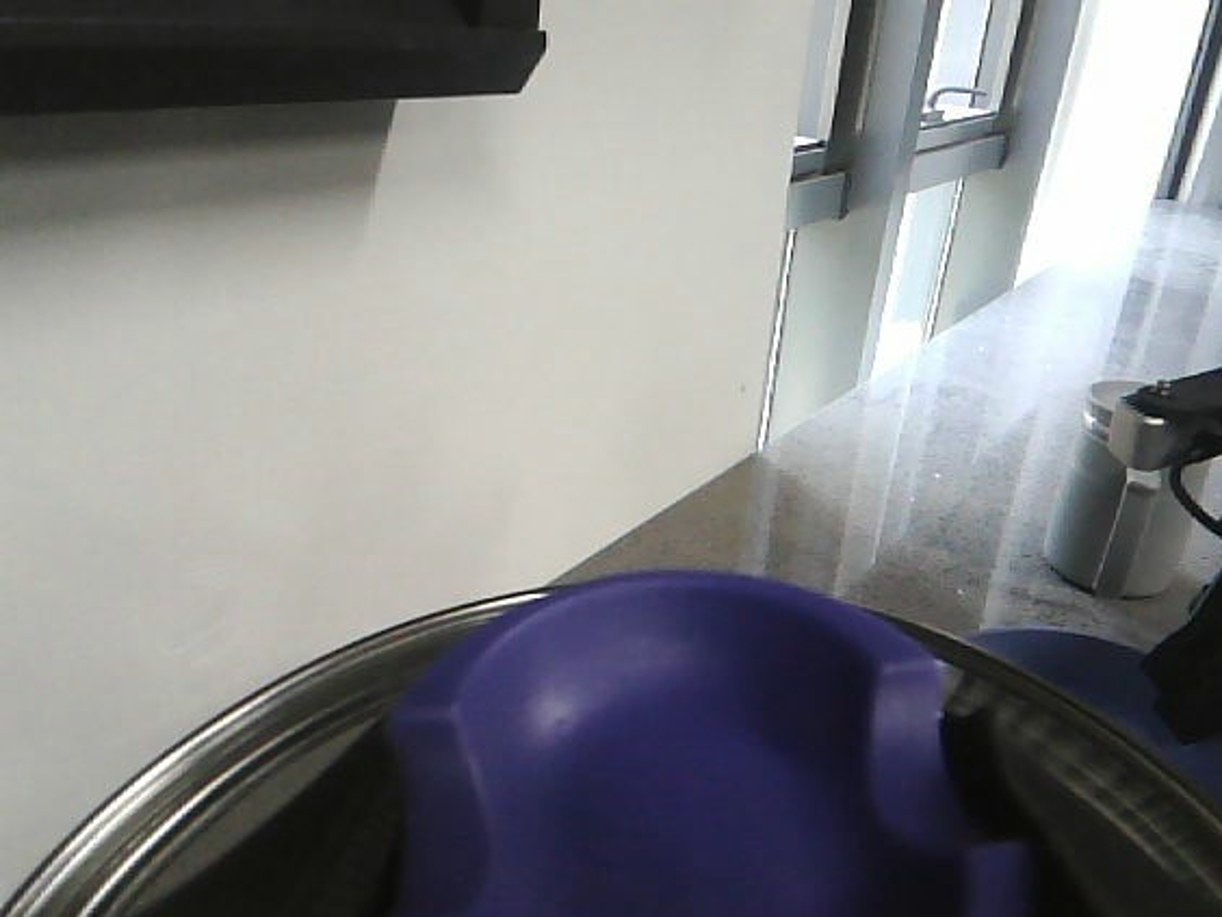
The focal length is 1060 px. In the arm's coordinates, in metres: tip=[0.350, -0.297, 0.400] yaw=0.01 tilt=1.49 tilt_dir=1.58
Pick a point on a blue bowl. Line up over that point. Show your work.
Blue bowl: at (685, 822)
Going straight down, the gripper lands at: (691, 780)
Gap right in the image ≈ -0.001 m
Gap up in the image ≈ -0.015 m
Image right, in the arm's axes = (cos(yaw), sin(yaw)) = (cos(0.01), sin(0.01)) = (1.000, 0.010)
Image up, in the arm's axes = (-sin(yaw), cos(yaw)) = (-0.010, 1.000)
Move = gap right * image right + gap up * image up = -0.001 * (1.000, 0.010) + (-0.015) * (-0.010, 1.000) = (-0.001, -0.015) m
Goal = tip + move = (0.350, -0.297) + (-0.001, -0.015) = (0.349, -0.312) m
Distance to move = sqrt((-0.001)^2 + (-0.015)^2) = 0.015 m
Lined up before moving (within 0.02 m)? 0.015 < 0.02, so yes
